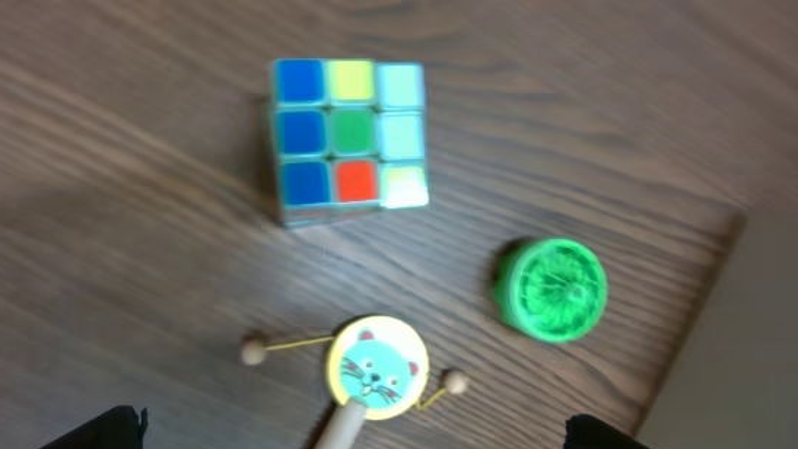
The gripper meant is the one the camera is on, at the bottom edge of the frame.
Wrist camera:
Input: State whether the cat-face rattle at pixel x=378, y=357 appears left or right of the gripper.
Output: right
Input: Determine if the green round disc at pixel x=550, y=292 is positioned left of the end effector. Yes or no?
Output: no
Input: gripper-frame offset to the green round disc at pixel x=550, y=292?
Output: 9.6 cm to the right / 4.2 cm down / 13.2 cm forward
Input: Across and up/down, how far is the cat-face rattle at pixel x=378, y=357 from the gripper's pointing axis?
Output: 1.1 cm to the right / 6.9 cm down
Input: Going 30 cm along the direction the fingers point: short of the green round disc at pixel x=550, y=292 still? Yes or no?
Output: no
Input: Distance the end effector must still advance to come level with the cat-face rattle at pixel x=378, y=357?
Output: 11.5 cm
